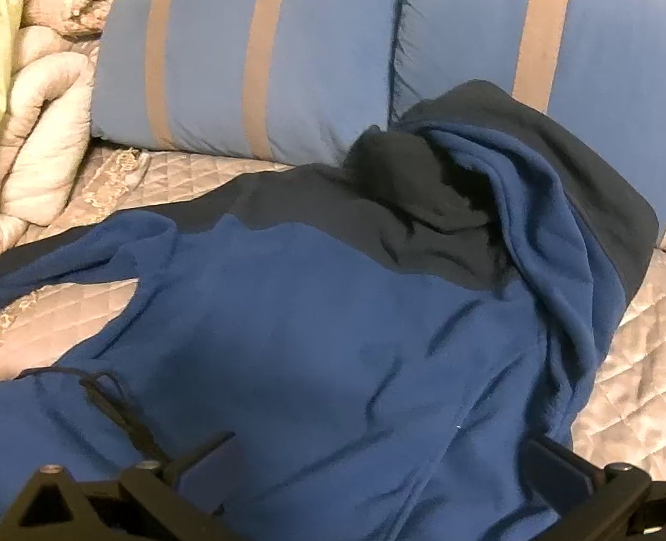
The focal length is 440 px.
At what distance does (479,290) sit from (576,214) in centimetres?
12.7

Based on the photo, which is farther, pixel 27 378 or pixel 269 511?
pixel 27 378

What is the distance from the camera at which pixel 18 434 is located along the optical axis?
31.5 cm

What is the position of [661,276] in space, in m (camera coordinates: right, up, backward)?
(0.370, 0.005, -0.411)

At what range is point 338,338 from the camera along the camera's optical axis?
16.35 inches

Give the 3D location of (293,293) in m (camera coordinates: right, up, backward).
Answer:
(-0.040, -0.023, -0.455)

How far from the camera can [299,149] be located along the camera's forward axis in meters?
0.650

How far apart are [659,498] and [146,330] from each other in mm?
474

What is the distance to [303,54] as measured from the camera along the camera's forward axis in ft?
1.894

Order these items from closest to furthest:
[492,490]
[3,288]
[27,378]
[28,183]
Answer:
[492,490], [27,378], [3,288], [28,183]

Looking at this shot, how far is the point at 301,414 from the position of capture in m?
0.368

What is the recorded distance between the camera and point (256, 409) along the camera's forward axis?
14.82 inches

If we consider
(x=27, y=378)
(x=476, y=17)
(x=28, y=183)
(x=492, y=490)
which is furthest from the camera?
(x=28, y=183)

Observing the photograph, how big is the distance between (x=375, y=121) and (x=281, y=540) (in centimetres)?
51.2

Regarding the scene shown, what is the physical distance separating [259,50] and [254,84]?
53mm

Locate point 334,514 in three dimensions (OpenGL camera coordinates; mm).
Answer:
(-2, -183, -303)

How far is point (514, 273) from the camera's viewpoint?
422 mm

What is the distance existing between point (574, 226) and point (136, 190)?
675mm

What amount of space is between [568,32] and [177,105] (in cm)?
58.5

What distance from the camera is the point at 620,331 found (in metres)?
0.388

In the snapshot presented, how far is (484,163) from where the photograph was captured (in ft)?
1.298

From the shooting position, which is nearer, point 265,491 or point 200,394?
point 265,491
